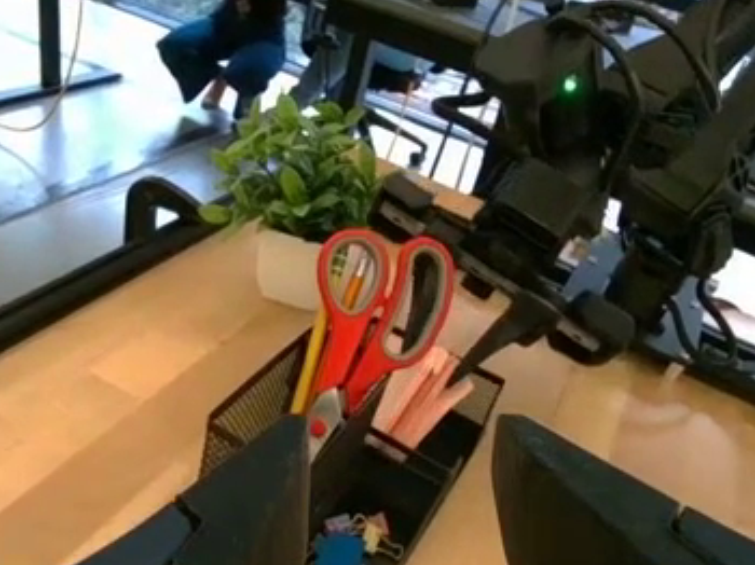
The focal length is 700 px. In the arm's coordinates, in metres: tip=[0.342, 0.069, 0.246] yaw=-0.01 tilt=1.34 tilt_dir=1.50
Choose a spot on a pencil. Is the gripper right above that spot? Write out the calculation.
Pencil: pixel (313, 365)
Going straight down, the gripper lands: below the image
Offset right in the image ≈ 0.021 m
Offset up in the image ≈ 0.219 m
Image right, in the arm's axes = (cos(yaw), sin(yaw)) = (cos(-0.01), sin(-0.01)) = (1.000, -0.010)
Image up, in the arm's axes = (-sin(yaw), cos(yaw)) = (0.010, 1.000)
Move = offset right × image right + offset up × image up = 0.021 × (1.000, -0.010) + 0.219 × (0.010, 1.000) = (0.023, 0.219) m
Target = tip + move = (0.342, 0.069) + (0.023, 0.219) = (0.365, 0.288) m
Length of the move = √(0.023² + 0.219²) = 0.220 m
Lined up (within 0.02 m)? 0.220 ≥ 0.02, so no
